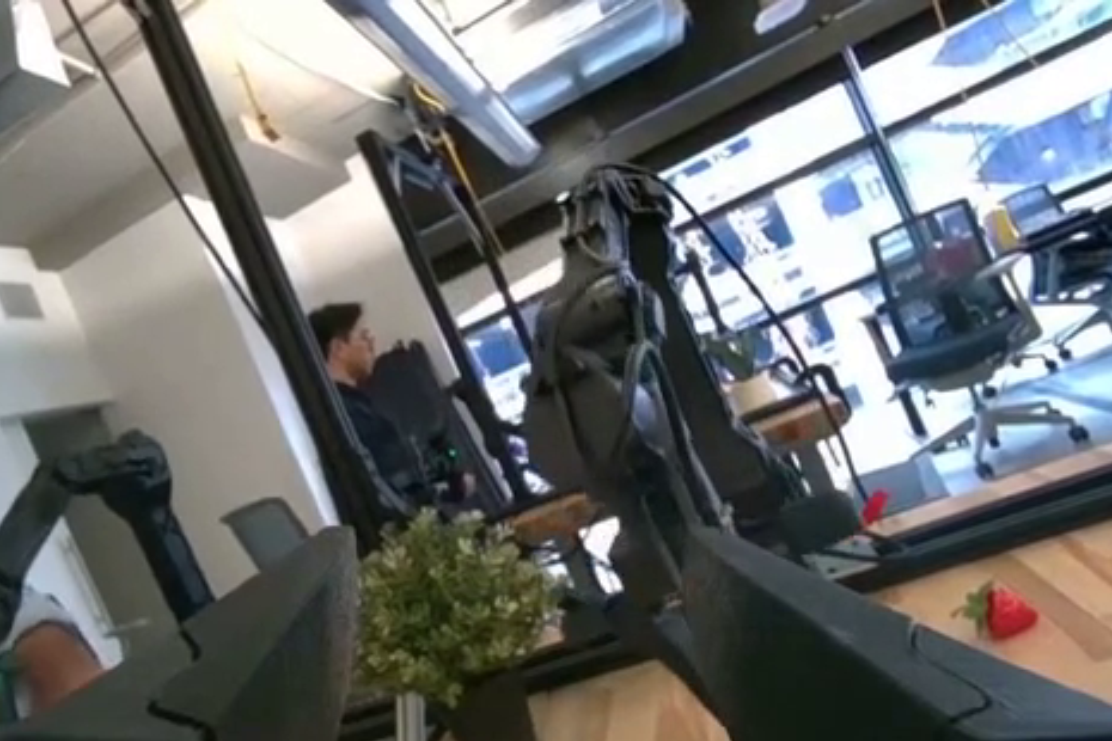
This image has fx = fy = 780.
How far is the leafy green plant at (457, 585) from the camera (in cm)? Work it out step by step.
Real span ≈ 15.4 cm
Endpoints: (454, 704), (459, 517)
Span in pixels = √((459 − 454)² + (704 − 517)²) = 187 px
Distance from the camera = focal length × real span / span in pixels = 780 × 15.4 / 187 = 64.2 cm
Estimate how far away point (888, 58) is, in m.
4.044
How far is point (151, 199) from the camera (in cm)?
403.8
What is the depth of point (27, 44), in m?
2.362
